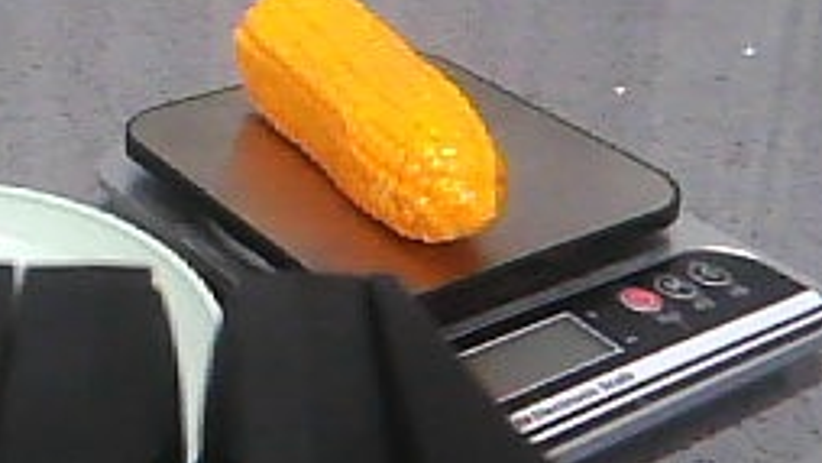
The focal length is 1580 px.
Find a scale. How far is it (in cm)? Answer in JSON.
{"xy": [603, 312], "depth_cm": 45.1}
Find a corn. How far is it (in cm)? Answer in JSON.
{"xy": [338, 79], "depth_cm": 48.3}
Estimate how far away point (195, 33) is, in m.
0.71
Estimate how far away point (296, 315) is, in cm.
10.8
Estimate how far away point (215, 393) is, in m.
0.10
